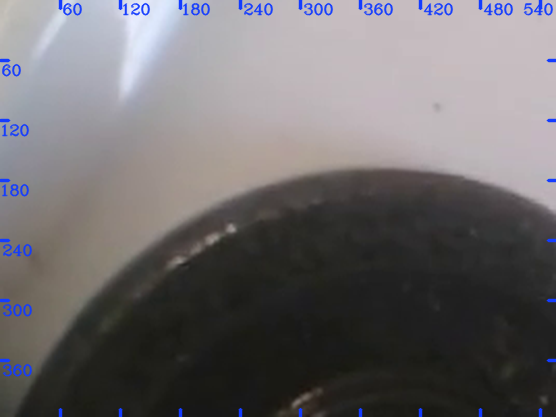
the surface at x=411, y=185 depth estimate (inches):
4.3
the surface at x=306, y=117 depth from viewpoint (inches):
4.8
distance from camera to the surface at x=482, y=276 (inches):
4.4
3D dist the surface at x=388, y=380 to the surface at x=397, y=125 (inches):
1.3
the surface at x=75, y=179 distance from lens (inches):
4.7
